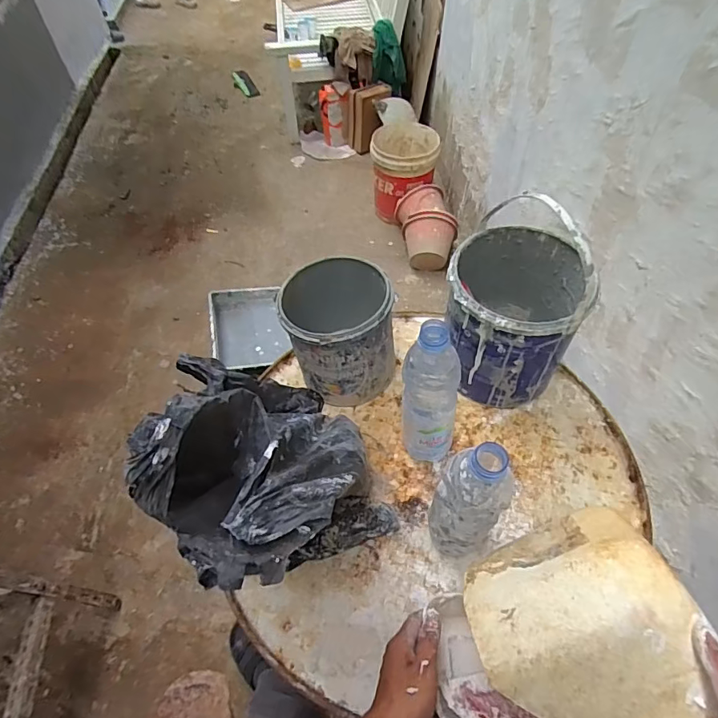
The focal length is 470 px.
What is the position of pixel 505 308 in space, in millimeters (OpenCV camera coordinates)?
(243, -85, 789)

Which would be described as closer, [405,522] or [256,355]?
[405,522]

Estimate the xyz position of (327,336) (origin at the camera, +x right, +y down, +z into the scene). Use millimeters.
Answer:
(-40, -29, 595)

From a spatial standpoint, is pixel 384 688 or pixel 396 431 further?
pixel 396 431

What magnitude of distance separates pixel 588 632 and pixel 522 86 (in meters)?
1.699

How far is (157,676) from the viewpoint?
1.299m

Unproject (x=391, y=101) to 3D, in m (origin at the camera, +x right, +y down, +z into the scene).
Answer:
(0.174, -1.383, 2.548)

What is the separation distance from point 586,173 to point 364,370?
38.29 inches

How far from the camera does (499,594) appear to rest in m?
0.346

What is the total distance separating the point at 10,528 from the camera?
1.587 meters

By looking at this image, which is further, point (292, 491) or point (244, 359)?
point (244, 359)

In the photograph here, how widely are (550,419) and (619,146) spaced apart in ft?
2.464

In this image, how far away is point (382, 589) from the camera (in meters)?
0.565

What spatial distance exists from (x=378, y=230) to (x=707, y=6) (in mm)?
1825

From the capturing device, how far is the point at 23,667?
1071 millimetres

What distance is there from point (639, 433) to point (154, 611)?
141.2 centimetres

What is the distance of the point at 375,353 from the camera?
0.649 m

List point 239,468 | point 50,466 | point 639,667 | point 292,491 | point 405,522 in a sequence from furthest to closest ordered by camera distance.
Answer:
point 50,466 → point 405,522 → point 239,468 → point 292,491 → point 639,667

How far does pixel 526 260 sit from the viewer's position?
2.281ft

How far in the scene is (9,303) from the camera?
2274 millimetres

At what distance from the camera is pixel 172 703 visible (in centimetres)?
126.9

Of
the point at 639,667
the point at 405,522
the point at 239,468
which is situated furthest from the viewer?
the point at 405,522

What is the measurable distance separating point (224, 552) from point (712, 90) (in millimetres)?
1036
